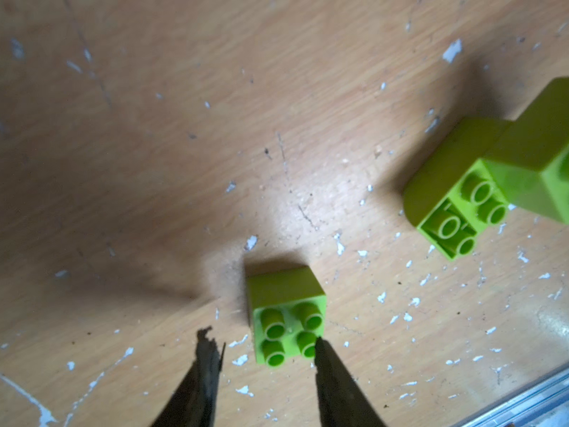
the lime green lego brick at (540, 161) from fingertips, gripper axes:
right 87 millimetres; up 69 millimetres; forward 12 millimetres
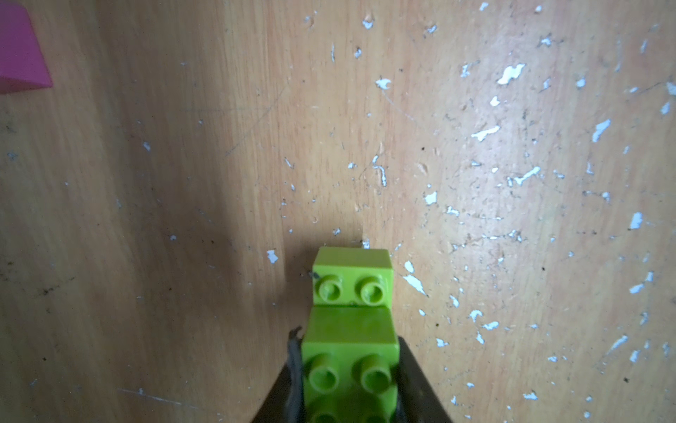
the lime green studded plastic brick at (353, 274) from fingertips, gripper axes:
right 3 millimetres; up 31 millimetres; forward 6 millimetres
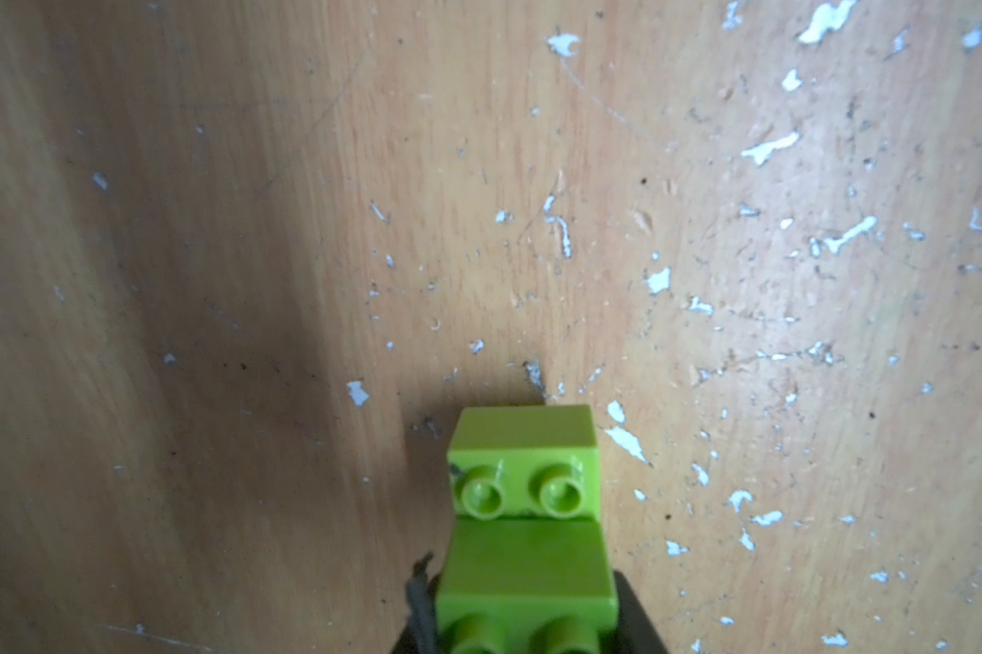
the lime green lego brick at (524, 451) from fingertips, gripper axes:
right 1 millimetre; up 34 millimetres; forward 4 millimetres
